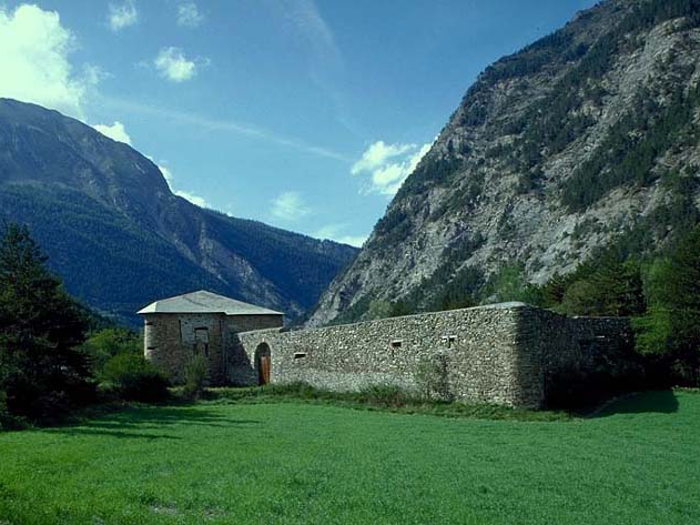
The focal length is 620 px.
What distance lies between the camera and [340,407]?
23.3 m

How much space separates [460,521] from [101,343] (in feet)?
119

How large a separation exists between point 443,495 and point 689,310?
18.3m

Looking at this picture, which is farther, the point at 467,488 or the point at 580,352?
the point at 580,352

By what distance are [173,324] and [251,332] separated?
421 centimetres

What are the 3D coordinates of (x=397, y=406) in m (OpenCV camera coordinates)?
(1.70, 5.14, 21.96)

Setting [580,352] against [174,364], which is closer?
[580,352]

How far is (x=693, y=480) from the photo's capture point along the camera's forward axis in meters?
9.65

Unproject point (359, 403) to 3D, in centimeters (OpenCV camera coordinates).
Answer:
(38, 541, 2370)

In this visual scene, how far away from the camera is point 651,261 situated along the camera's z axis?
55.5 m

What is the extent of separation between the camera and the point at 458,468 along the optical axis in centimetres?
1052

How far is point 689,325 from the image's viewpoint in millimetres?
22663

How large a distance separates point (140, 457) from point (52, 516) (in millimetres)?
4440

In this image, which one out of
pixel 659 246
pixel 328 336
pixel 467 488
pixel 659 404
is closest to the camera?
pixel 467 488

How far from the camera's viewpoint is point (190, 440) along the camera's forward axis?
1391 cm

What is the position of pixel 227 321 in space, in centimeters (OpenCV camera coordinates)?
(-713, 343, 3606)

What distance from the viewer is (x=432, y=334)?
21.7m

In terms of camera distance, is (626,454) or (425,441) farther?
(425,441)

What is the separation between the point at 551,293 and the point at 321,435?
33.1 m

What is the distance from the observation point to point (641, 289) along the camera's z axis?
32744 millimetres

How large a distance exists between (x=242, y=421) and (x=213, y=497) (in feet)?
36.4

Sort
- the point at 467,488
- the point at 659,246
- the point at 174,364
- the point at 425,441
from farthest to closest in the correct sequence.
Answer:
the point at 659,246 → the point at 174,364 → the point at 425,441 → the point at 467,488

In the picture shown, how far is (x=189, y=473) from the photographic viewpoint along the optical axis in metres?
9.66
